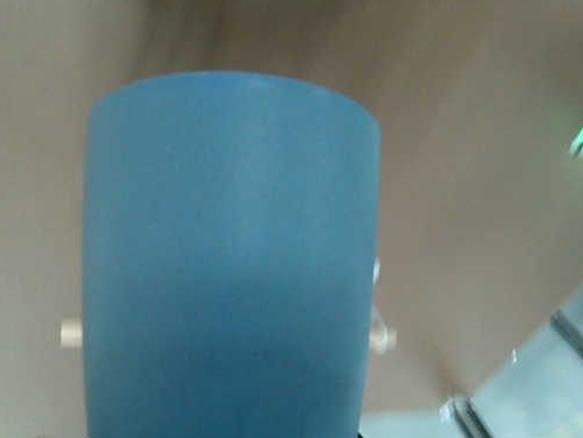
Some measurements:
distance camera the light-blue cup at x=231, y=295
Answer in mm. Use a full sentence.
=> From the lens, the light-blue cup at x=231, y=295 is about 75 mm away.
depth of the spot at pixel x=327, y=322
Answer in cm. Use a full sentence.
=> The spot at pixel x=327, y=322 has a depth from the camera of 8.4 cm.
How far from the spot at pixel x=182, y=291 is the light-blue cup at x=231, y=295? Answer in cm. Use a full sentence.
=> The direct distance between the light-blue cup at x=231, y=295 and the spot at pixel x=182, y=291 works out to 0.8 cm.
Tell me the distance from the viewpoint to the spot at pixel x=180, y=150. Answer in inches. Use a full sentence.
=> The z-distance from the camera to the spot at pixel x=180, y=150 is 3.0 in.
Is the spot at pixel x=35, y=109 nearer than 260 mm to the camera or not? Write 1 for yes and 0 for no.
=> 0
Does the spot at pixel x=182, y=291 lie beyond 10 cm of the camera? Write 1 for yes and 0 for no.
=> 0
